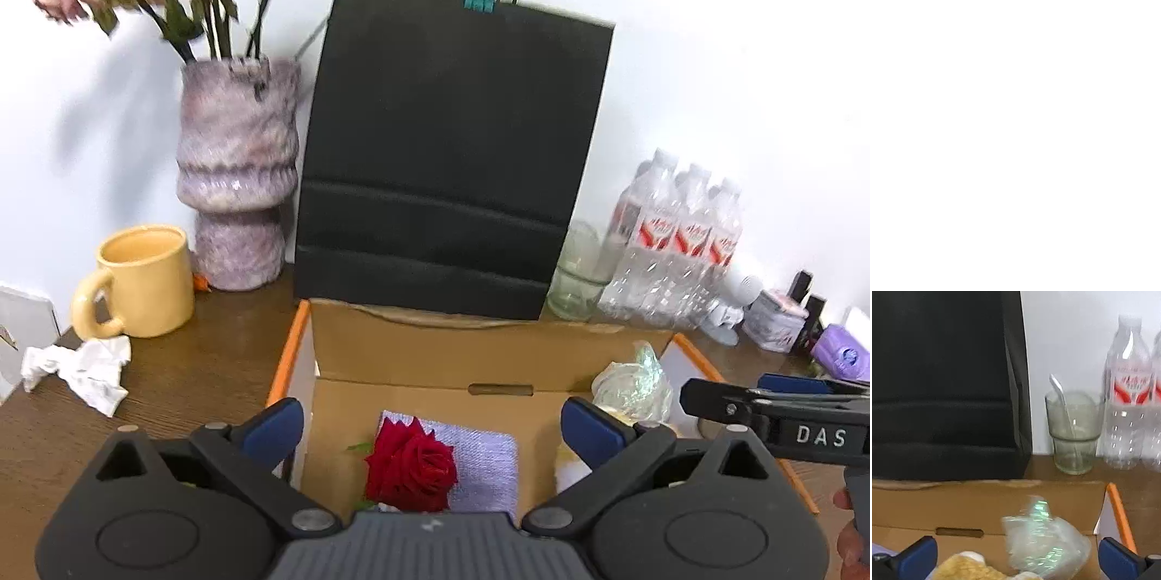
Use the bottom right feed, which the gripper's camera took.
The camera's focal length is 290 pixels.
| depth of the cardboard box located at (976, 499) | 11.5in |
| the crinkly plastic bag located at (1045, 550) width estimate | 3.1in |
| the crinkly plastic bag located at (1045, 550) range from camera | 9.0in |
| the crinkly plastic bag located at (1045, 550) distance from the cardboard box located at (976, 499) | 3.9in |
